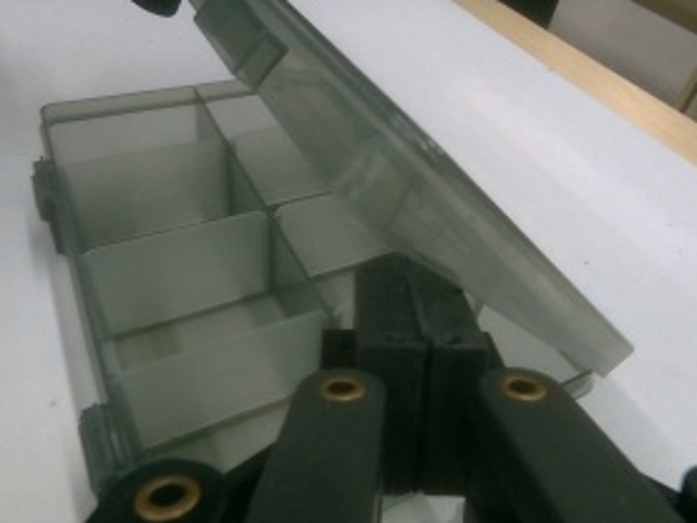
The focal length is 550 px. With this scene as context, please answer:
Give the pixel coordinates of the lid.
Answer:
(383, 152)

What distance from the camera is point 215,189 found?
233 millimetres

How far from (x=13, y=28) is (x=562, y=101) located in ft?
1.21

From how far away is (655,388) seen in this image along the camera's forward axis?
209mm

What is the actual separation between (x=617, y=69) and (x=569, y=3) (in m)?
0.72

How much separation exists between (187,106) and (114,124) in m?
0.03

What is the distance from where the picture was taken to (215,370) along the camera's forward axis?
0.15 meters

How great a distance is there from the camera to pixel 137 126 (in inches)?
9.70

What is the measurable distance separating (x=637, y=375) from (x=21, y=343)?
0.23 m

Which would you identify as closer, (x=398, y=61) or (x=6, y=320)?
(x=6, y=320)

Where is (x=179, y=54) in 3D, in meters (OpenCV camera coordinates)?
(-0.110, -0.136, 0.356)

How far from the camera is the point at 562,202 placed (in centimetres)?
29.0

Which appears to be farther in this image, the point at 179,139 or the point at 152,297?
the point at 179,139

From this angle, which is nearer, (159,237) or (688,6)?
(159,237)

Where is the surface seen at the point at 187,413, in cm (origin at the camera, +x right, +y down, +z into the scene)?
(-4.7, 4.5, 15.9)

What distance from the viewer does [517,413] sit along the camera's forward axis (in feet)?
0.21

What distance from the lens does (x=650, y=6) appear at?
5.213 feet

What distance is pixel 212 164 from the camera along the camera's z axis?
8.83 inches
